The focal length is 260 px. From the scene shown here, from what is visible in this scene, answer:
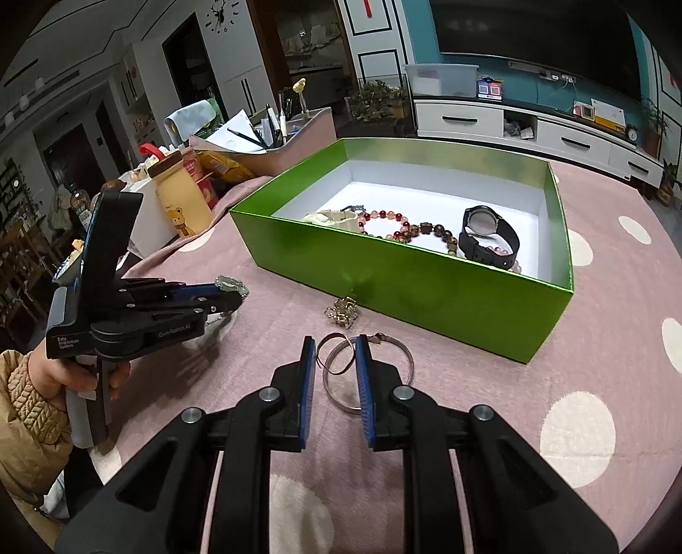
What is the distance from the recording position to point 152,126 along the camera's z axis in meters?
2.570

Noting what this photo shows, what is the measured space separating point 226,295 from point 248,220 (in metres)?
0.071

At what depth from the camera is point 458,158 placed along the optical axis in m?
0.262

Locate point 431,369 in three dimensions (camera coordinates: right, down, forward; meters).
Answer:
(0.063, 0.062, 0.160)

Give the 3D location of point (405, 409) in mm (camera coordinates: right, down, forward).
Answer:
(20, 39, 69)

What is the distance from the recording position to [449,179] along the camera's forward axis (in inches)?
11.37

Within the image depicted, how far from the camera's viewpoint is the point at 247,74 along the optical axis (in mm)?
2019

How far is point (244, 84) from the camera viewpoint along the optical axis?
212.2 centimetres

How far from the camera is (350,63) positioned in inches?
63.14

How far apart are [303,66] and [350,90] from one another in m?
0.851

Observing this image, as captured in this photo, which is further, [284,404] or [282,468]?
[282,468]

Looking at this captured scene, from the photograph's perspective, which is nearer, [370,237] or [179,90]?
[370,237]

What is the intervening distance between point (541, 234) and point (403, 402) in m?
0.240

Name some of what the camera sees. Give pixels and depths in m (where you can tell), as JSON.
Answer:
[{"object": "black watch", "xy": [490, 235], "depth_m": 0.228}, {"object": "green box", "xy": [384, 281], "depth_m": 0.171}, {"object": "bangle", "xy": [411, 362]}, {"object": "beads", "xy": [230, 284], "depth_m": 0.246}]

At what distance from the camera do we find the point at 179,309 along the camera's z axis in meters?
0.168

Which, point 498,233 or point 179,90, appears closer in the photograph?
point 498,233

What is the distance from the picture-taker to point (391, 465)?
0.394ft

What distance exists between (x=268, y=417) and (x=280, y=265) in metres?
0.187
